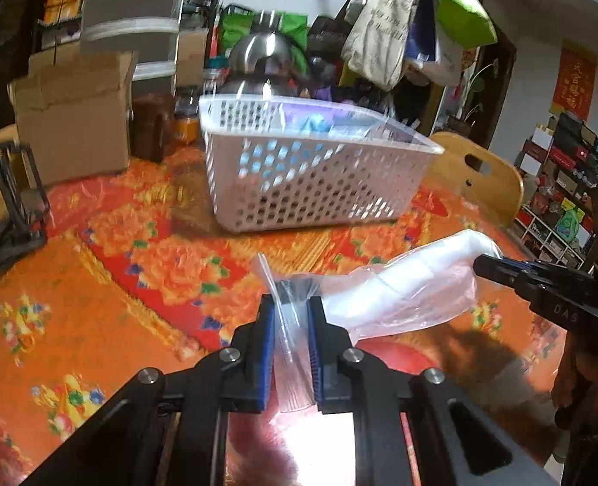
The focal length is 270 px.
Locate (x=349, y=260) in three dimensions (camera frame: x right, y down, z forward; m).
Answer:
(0.056, 0.020, 0.296)

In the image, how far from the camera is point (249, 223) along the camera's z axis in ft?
0.935

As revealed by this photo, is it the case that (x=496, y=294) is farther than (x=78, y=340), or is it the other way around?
(x=496, y=294)

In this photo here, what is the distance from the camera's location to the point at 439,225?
0.401 meters

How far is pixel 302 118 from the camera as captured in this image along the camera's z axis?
1.360 feet

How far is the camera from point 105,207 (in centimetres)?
28.8

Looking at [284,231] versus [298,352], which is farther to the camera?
[284,231]

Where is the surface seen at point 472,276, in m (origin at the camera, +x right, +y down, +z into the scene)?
(0.153, 0.030, 0.197)

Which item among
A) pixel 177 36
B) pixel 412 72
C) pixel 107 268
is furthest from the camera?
pixel 412 72

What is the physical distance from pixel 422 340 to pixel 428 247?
0.313 ft

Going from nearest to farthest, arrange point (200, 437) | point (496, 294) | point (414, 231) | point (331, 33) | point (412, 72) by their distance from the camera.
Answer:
1. point (200, 437)
2. point (496, 294)
3. point (414, 231)
4. point (412, 72)
5. point (331, 33)

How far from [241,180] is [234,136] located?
0.048 metres

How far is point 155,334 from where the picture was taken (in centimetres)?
18.3

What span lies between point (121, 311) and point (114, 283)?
3.6cm

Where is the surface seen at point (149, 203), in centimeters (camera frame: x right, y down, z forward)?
(-19.9, -5.3, 31.4)

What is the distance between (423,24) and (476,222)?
696 millimetres

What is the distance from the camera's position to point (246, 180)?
0.244 m

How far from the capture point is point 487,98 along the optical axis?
1.987 m

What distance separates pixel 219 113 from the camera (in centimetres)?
35.8

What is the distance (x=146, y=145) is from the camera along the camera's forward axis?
394mm

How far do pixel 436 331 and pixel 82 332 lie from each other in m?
0.327

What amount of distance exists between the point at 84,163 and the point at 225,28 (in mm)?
916

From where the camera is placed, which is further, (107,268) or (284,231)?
(284,231)
